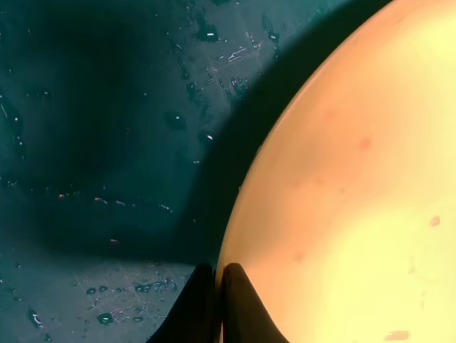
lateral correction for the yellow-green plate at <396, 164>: Right.
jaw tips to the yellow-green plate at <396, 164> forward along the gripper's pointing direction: 0.035 meters.
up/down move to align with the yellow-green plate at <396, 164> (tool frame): Up: 0.021 meters.
